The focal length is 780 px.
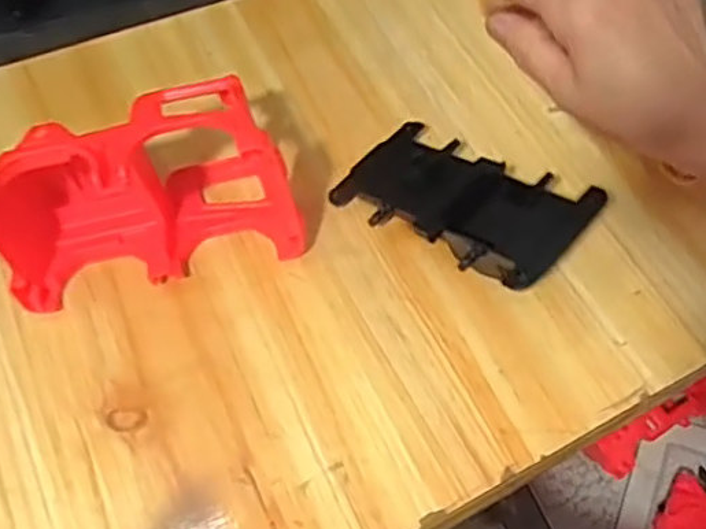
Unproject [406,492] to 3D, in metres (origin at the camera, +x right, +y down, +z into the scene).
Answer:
(0.026, 0.109, 0.368)

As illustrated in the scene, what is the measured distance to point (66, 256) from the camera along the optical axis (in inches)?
17.88

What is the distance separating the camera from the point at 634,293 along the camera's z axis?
1.343 feet

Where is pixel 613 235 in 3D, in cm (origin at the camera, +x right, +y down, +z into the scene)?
(14.8, -1.7, 43.0)

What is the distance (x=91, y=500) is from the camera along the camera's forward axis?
38.6cm

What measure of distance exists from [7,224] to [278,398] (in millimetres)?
163

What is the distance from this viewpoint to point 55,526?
0.382m

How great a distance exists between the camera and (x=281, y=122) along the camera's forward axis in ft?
1.639

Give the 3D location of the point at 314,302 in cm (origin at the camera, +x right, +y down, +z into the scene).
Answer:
(-2.0, 2.1, 42.9)

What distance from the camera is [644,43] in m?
0.322

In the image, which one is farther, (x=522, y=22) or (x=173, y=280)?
(x=173, y=280)

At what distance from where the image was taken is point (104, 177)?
388 millimetres

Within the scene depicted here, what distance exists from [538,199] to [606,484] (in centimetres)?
60.2

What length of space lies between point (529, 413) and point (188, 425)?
17.2 cm

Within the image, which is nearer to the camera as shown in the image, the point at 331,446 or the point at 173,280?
the point at 331,446

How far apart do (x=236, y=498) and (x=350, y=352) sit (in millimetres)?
92

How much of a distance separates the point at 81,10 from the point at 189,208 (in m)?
0.192

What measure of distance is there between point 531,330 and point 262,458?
15.3cm

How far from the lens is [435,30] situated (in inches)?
20.82

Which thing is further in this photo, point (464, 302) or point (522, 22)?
point (464, 302)

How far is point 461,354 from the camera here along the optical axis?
0.402m
